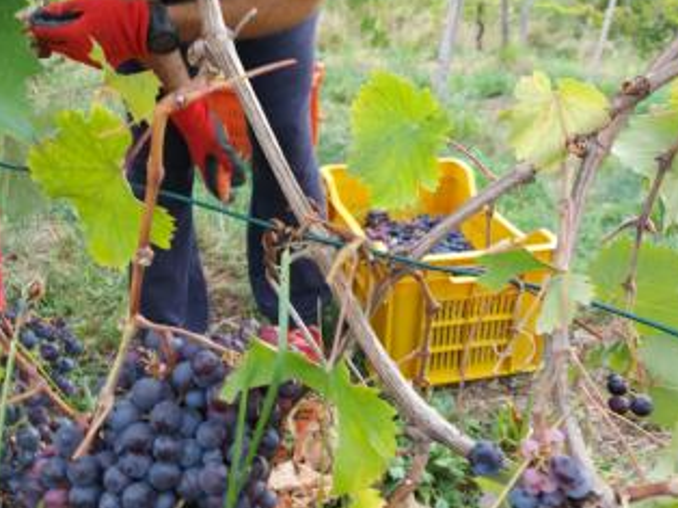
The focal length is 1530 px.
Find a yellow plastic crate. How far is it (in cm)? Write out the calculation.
Position in the image: (458, 301)
Opposite edges: (344, 165), (514, 372)
Apparent span = √((514 - 344)² + (372 - 165)²) = 268 px
Actual span ≈ 51.2 cm
Depth = focal length × actual span / apparent span = 1530 × 51.2 / 268 = 292.3 cm
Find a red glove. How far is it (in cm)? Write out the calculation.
Position in the image: (93, 27)
Opposite edges: (31, 27), (147, 29)
Apparent span = √((147 - 31)² + (29 - 27)²) = 116 px
Actual span ≈ 18.8 cm
Depth = focal length × actual span / apparent span = 1530 × 18.8 / 116 = 248.0 cm
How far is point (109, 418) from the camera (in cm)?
175.9
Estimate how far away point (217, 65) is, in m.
1.70
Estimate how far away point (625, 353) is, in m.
1.92
